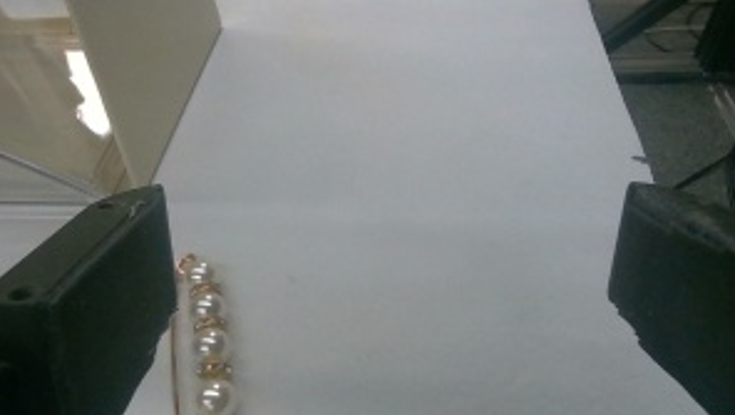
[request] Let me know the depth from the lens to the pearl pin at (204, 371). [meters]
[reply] 0.157 meters
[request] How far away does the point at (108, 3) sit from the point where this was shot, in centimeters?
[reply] 18.7 centimeters
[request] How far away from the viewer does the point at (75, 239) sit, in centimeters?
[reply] 7.7 centimeters
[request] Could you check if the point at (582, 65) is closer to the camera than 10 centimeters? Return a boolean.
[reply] false
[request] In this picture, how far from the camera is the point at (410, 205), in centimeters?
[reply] 19.9 centimeters
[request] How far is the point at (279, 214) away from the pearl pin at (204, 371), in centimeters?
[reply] 6.4 centimeters
